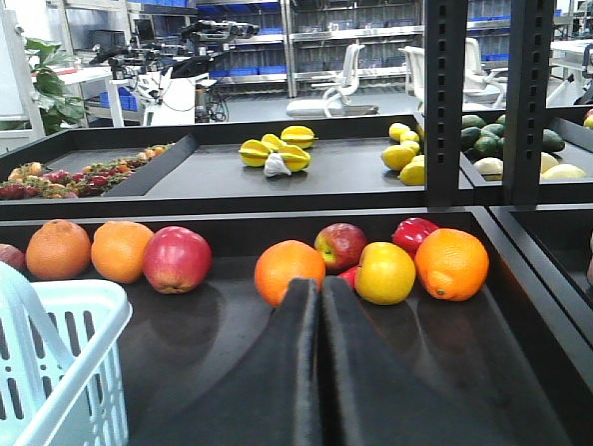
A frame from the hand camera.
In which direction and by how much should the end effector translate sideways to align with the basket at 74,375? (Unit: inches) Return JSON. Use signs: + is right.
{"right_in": -6.1}
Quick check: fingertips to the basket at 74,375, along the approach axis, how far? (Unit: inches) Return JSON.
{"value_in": 6.2}
